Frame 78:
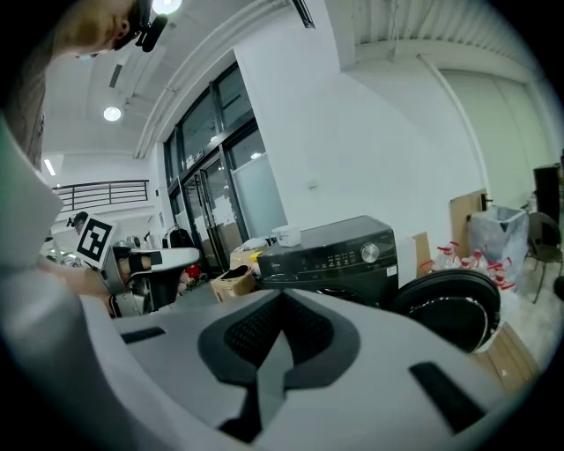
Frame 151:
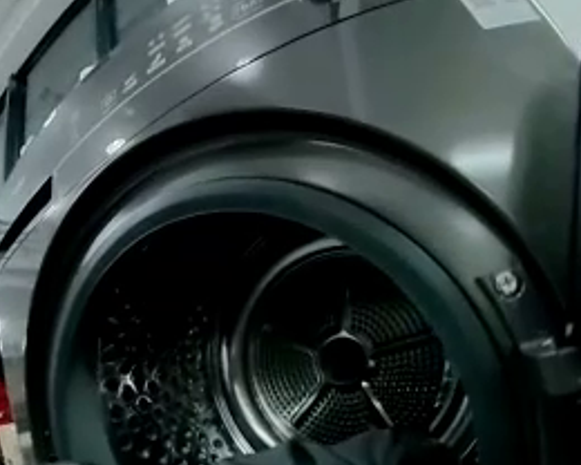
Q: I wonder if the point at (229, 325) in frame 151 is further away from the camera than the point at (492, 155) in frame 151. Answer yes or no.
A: yes
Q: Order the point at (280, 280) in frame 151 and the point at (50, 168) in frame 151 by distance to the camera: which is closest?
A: the point at (50, 168) in frame 151
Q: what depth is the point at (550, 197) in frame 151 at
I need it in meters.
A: 0.14 m
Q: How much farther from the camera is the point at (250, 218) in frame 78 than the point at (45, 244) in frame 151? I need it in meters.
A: 1.82 m
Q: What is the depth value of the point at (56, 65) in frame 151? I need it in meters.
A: 3.12 m
